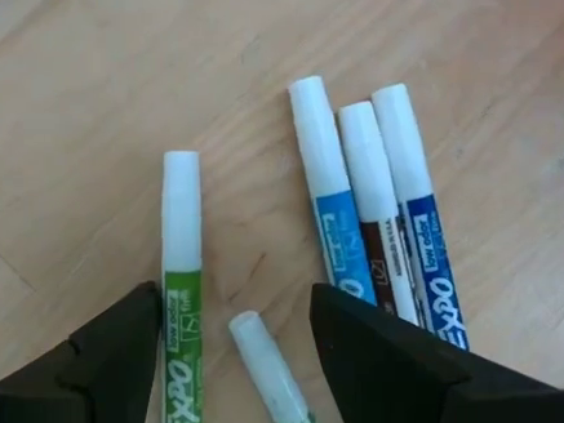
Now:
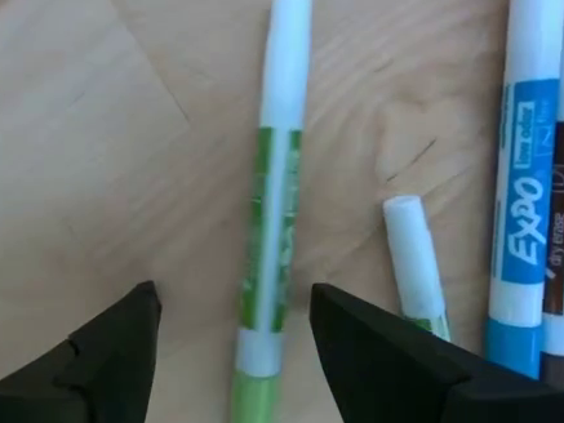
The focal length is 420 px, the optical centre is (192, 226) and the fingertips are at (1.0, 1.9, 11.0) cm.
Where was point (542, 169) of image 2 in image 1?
[358, 269]
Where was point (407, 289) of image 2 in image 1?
[267, 399]
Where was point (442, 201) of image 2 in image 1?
[285, 309]
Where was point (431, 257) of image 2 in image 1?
[281, 365]
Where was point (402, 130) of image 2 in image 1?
[232, 252]
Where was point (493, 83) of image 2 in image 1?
[302, 196]
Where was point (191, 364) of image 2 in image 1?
out of view
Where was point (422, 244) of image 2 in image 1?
[272, 354]
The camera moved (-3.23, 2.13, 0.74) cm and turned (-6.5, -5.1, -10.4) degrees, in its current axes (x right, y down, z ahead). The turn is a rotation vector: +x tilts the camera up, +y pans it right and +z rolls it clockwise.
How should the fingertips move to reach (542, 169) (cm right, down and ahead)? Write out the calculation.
In image 1: (358, 269)
Lens distortion: small
Without the rotation = (358, 269) rotated by (6.5, 5.1, 10.4) degrees = (394, 256)
Parallax in x = 394 - 542 = -148 px
Pixels from centre = 394 - 192 = 202 px
Depth = (focal length * move right - pixels from centre * move ahead) / parallax = (420 * (-3.23) - 202 * 0.74) / (-148) = (-1356.6 - 149.48) / (-148) = -1506.08 / (-148) = 10.2 cm
Right of the camera ~ 8.7 cm
Down from the camera ~ -1.4 cm
Offset = (right, down, depth) - fingertips = (8.7, -1.4, 10.2) - (1.0, 1.9, 11.0) = (7.7, -3.3, -0.8) cm
Would closing now pinch that exact spot? no
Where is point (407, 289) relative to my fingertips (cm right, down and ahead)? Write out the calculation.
In image 1: (267, 399)
Lens distortion: small
Without the rotation = (267, 399) rotated by (6.5, 5.1, 10.4) degrees = (274, 362)
Parallax in x = 274 - 407 = -133 px
Pixels from centre = 274 - 192 = 82 px
Depth = (focal length * move right - pixels from centre * move ahead) / parallax = (420 * (-3.23) - 82 * 0.74) / (-133) = (-1356.6 - 60.68) / (-133) = -1417.28 / (-133) = 10.7 cm
Right of the camera = (x - centre x) * depth / focal length = (407 - 192) * 10.7 / 420 = 5.5 cm
Down from the camera = (y - centre y) * depth / focal length = (289 - 226) * 10.7 / 420 = 1.6 cm
Offset = (right, down, depth) - fingertips = (5.5, 1.6, 10.7) - (1.0, 1.9, 11.0) = (4.5, -0.3, -0.3) cm
Would closing now pinch that exact spot? maybe
